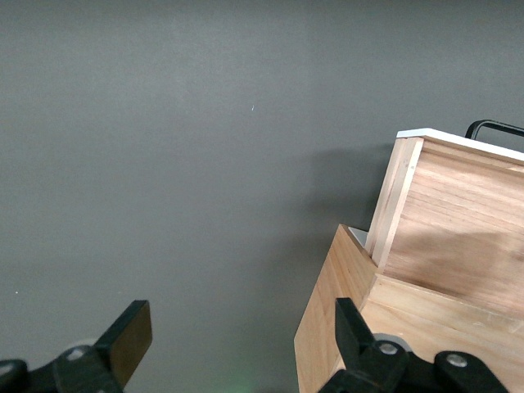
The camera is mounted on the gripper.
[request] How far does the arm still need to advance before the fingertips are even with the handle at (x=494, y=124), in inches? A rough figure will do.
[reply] 9
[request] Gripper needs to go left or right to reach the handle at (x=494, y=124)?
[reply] right
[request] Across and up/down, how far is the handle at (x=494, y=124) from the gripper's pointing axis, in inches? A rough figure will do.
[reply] 12 right, then 5 up
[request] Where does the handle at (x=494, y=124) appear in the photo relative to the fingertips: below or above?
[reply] above
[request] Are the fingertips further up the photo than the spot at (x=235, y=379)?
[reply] yes
